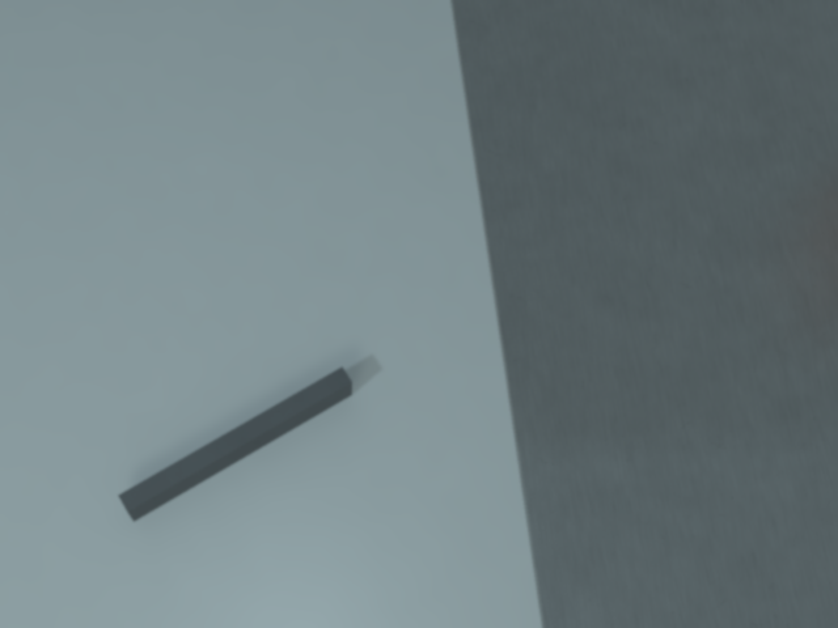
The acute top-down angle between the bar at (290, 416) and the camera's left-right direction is 33 degrees.
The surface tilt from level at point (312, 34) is 0 degrees.
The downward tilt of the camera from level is 66 degrees.
